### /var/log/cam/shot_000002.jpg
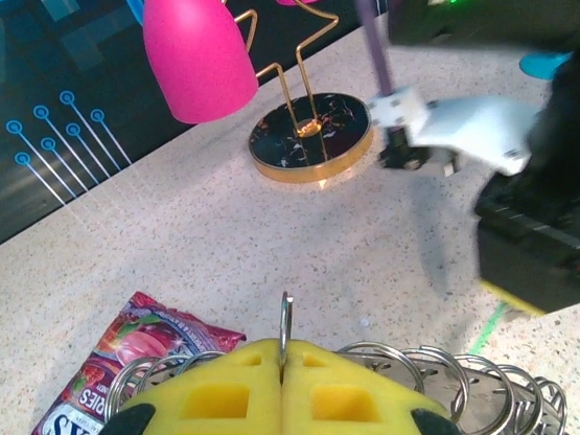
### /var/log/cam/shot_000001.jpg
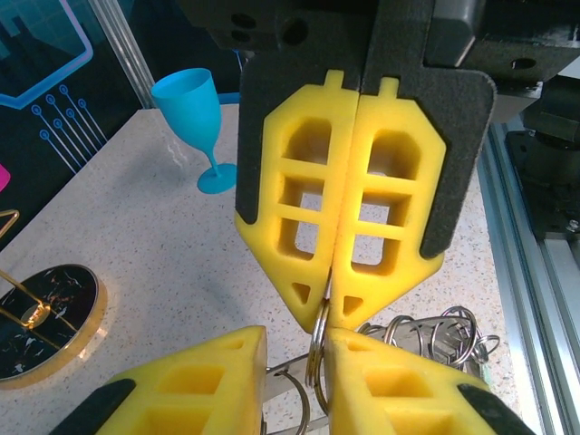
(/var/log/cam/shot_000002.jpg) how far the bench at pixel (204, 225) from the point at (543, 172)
Approximately 361 mm.
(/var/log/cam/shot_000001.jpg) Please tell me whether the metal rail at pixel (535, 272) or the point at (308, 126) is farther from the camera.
The metal rail at pixel (535, 272).
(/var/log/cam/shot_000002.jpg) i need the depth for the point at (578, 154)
Approximately 158 mm.
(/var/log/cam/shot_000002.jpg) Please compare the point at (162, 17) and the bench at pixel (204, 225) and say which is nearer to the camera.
The point at (162, 17).
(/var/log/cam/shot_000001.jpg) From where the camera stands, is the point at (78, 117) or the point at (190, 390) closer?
The point at (190, 390).
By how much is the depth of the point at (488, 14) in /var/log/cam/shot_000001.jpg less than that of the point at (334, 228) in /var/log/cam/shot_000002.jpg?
326 mm.
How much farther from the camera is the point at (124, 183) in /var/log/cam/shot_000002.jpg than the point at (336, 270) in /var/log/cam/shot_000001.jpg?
487 mm.
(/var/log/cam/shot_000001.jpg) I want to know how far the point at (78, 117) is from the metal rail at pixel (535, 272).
Approximately 792 mm.
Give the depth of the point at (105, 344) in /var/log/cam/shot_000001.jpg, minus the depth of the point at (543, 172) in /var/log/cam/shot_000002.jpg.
228 mm.
